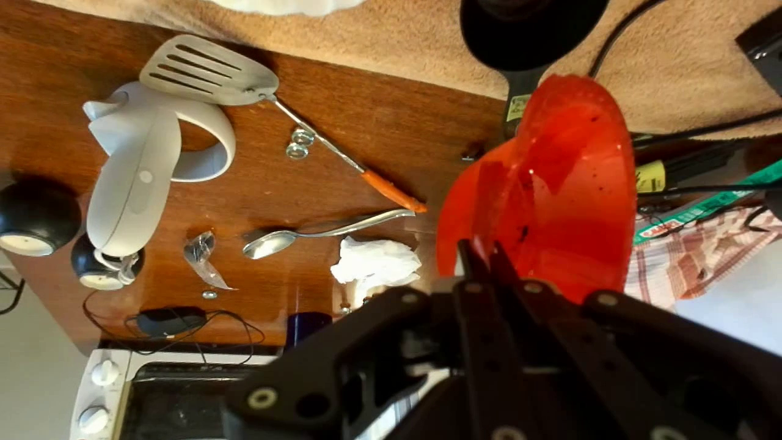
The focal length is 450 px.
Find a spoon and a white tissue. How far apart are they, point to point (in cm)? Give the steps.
Spoon: at (267, 245), depth ≈ 53.6 cm
White tissue: at (381, 263), depth ≈ 59.1 cm
Difference across the image ≈ 13.8 cm
Depth difference = 59.1 − 53.6 = 5.5 cm
Straight-line distance = √(difference across the image² + depth difference²) = √(13.8² + 5.5²) = 14.9 cm
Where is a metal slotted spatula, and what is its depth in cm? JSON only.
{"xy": [197, 71], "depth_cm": 29.3}
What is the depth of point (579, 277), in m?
0.206
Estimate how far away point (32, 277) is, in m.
0.621
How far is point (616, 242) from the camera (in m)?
0.205
